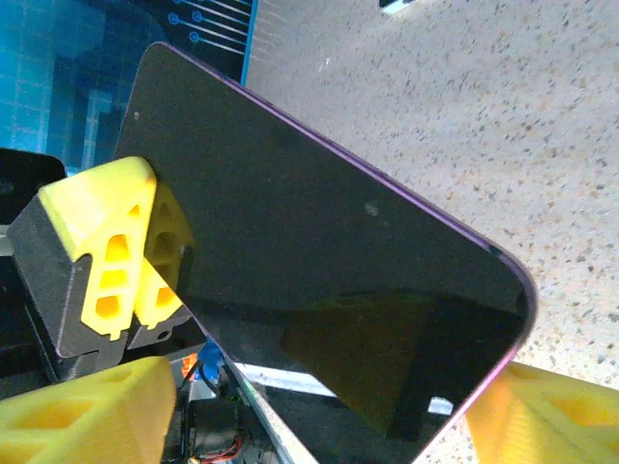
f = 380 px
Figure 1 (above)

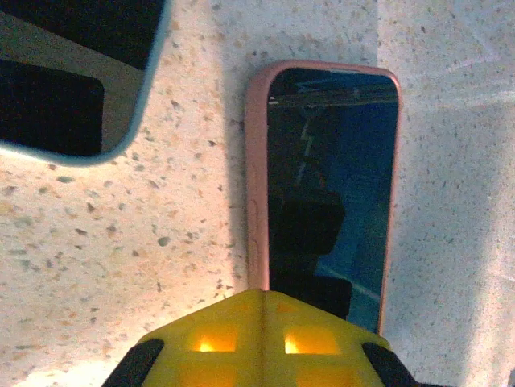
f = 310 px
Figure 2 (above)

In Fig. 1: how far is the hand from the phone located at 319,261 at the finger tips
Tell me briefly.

Looks like 2.9 centimetres.

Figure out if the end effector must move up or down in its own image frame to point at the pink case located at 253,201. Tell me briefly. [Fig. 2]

Up, as the camera sees it.

